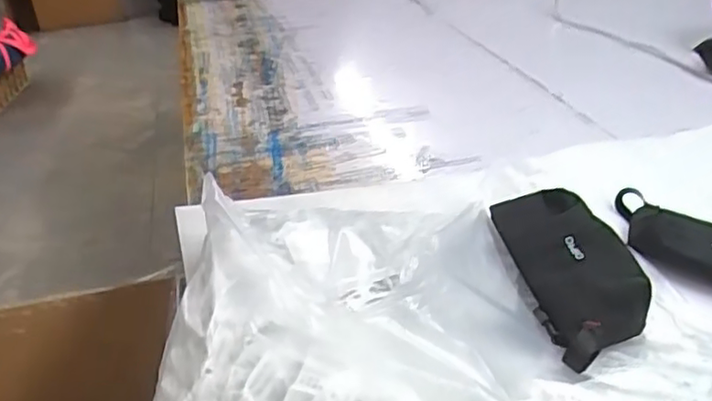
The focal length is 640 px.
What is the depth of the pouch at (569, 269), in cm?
56.1
